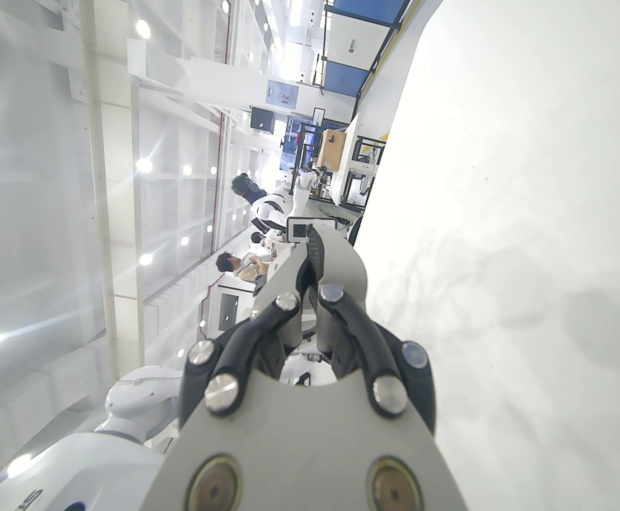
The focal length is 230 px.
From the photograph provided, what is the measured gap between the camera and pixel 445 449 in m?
0.182

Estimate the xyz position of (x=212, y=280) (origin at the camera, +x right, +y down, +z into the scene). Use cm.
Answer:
(-240.1, 85.7, 517.5)

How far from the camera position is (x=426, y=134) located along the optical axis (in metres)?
0.335

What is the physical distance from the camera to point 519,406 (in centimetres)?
13.6

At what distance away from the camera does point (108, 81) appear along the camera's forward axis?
2336 millimetres

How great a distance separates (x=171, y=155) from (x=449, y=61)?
4.224 metres

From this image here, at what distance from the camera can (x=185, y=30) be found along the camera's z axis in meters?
3.189

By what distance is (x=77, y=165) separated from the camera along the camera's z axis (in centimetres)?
246.5

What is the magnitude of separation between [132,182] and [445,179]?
347.0 cm

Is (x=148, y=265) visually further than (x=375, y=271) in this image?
Yes

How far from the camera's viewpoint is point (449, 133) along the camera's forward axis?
27.5 centimetres

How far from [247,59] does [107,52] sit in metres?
2.832

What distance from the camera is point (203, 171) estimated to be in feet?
14.113

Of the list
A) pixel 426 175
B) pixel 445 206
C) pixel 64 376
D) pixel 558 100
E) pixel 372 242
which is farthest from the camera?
pixel 64 376

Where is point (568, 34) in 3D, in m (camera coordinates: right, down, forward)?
(0.180, -0.149, 0.151)

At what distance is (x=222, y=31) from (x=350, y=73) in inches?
97.15

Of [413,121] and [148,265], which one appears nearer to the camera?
[413,121]

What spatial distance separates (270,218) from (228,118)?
3.994m

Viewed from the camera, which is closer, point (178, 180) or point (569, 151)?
point (569, 151)

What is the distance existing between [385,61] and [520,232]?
399.3 centimetres

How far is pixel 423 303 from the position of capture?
0.257 meters

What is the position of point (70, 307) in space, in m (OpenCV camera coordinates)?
(-3.124, 0.796, 2.730)

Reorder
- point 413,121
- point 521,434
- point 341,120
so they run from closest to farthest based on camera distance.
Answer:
point 521,434
point 413,121
point 341,120
